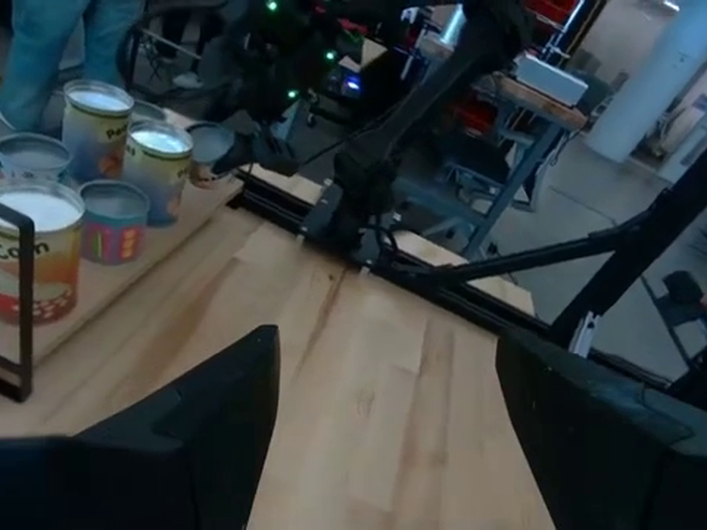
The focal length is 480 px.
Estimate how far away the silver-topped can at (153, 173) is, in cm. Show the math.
True size ≈ 6.5 cm
Edges: (124, 168), (186, 179)
Apparent size = √((186 − 124)² + (179 − 168)²) = 63 px
Distance = focal length × true size ÷ apparent size = 480 × 6.5 ÷ 63 = 49.5 cm
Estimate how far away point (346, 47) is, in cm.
48.9
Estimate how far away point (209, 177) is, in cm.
58.0
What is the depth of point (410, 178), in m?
2.545
